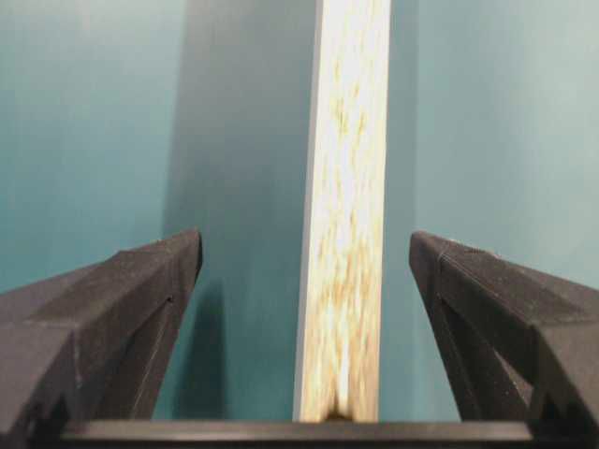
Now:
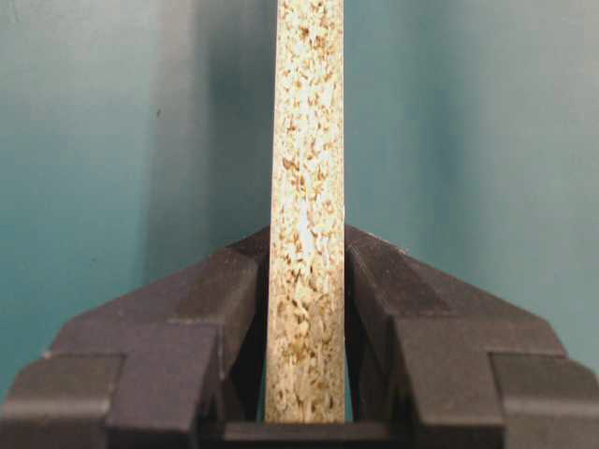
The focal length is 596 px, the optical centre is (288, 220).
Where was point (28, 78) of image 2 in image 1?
[66, 24]
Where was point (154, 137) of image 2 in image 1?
[189, 91]
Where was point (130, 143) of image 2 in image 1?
[165, 95]
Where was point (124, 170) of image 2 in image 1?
[158, 121]
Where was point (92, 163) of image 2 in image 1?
[126, 112]
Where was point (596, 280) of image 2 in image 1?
out of view
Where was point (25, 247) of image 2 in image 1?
[57, 190]
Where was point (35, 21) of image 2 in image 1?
out of view
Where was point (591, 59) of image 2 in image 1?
out of view
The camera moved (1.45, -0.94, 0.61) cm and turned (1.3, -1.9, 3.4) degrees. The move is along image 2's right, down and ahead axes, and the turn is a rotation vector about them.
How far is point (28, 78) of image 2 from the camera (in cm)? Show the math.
In image 1: (66, 24)
Lens distortion: small
With the camera's turn undone = (66, 24) rotated by (-1.3, 1.9, -3.4) degrees = (79, 54)
Parallax in x = 79 − 28 = 51 px
Pixels from centre = 79 − 288 = -209 px
Depth = (focal length × move right − pixels from centre × move ahead) / parallax = (596 × 1.45 − (-209) × 0.61) / 51 = (864.2 − (-127.49)) / 51 = 991.69 / 51 = 19.4 cm
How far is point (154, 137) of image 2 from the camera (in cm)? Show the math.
In image 1: (189, 91)
Lens distortion: small
With the camera's turn undone = (189, 91) rotated by (-1.3, 1.9, -3.4) degrees = (203, 111)
Parallax in x = 203 − 154 = 49 px
Pixels from centre = 203 − 288 = -85 px
Depth = (focal length × move right − pixels from centre × move ahead) / parallax = (596 × 1.45 − (-85) × 0.61) / 49 = (864.2 − (-51.85)) / 49 = 916.05 / 49 = 18.7 cm
